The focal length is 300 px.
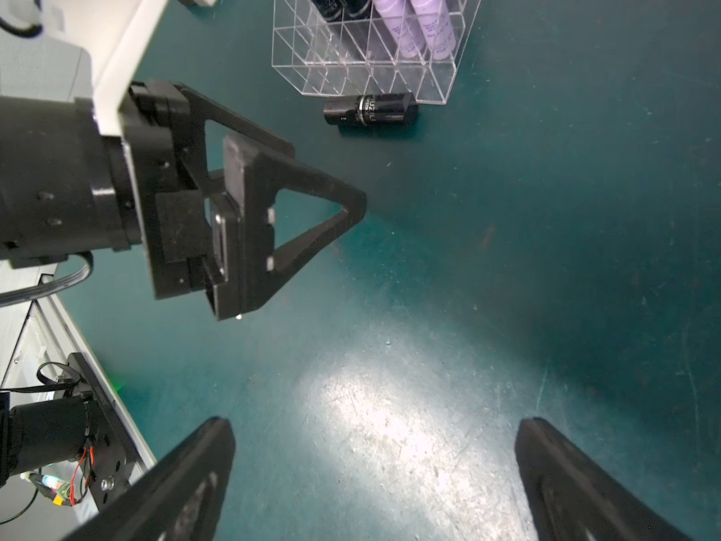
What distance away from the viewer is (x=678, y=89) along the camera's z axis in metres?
0.153

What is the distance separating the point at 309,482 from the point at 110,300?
0.359m

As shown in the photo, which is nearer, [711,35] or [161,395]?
[711,35]

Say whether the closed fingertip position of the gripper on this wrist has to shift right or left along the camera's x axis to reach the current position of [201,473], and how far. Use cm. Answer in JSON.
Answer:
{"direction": "left", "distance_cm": 4.1}

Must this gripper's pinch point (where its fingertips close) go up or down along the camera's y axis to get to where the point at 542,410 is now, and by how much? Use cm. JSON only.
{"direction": "down", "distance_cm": 2.1}

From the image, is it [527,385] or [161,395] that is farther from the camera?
[161,395]

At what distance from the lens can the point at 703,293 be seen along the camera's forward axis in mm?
137

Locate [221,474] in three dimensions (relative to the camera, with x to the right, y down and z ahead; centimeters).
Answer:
(-3.9, 5.4, 8.8)

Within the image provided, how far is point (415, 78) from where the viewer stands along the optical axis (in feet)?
0.748

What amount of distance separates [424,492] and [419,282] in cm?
11.9

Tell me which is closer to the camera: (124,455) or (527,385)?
(527,385)

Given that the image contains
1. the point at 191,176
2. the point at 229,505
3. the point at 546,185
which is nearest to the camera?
the point at 191,176

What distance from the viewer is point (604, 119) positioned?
0.548 ft

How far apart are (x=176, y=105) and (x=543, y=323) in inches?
7.98

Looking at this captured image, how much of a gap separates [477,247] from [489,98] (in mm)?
96

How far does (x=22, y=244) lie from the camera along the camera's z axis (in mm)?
116

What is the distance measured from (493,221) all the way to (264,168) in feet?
0.459

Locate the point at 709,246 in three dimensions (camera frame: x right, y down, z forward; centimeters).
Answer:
(16.5, -1.0, 13.9)

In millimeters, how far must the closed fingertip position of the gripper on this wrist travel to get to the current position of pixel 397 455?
118

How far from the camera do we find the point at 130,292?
1.265ft

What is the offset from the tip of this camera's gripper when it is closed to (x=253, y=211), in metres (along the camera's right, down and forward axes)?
(-0.045, -0.071, 0.024)

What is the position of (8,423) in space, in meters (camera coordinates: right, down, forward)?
(-0.338, 0.136, 0.302)

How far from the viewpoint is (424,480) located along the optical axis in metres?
0.185

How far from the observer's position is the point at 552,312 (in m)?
0.166

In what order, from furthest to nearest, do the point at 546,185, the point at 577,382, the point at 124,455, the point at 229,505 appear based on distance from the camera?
the point at 124,455
the point at 229,505
the point at 546,185
the point at 577,382

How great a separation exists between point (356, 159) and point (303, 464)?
22.1 centimetres

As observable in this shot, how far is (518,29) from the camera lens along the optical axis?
19.8 centimetres
